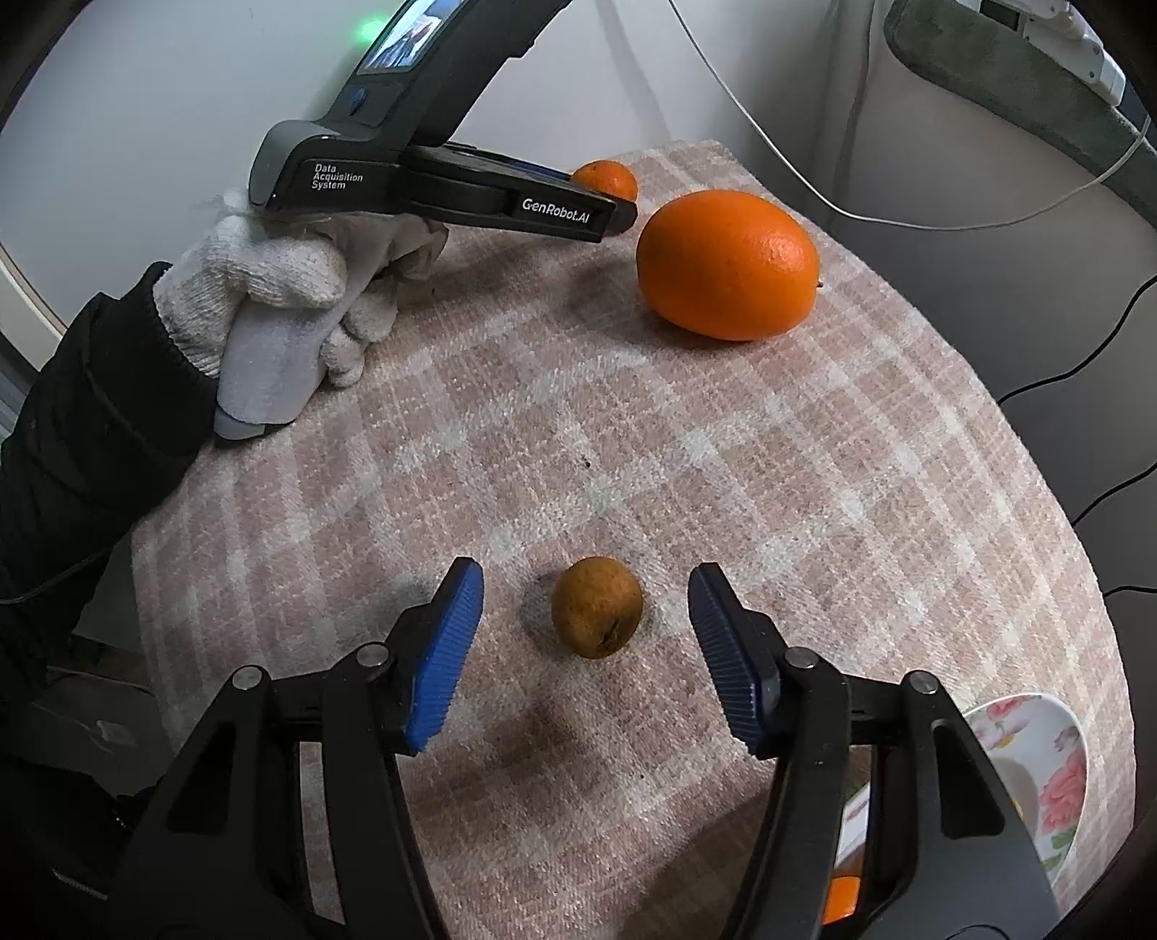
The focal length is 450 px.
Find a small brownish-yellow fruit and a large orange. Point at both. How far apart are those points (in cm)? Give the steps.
Small brownish-yellow fruit: at (597, 608), depth ≈ 11.7 cm
Large orange: at (727, 265), depth ≈ 14.3 cm
Difference across the image ≈ 12.0 cm
Depth difference = 14.3 − 11.7 = 2.6 cm
Distance = √(difference across the image² + depth difference²) = √(12.0² + 2.6²) = 12.3 cm
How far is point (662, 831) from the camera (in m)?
0.101
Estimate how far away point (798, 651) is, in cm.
7.6
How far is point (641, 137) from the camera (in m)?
0.254
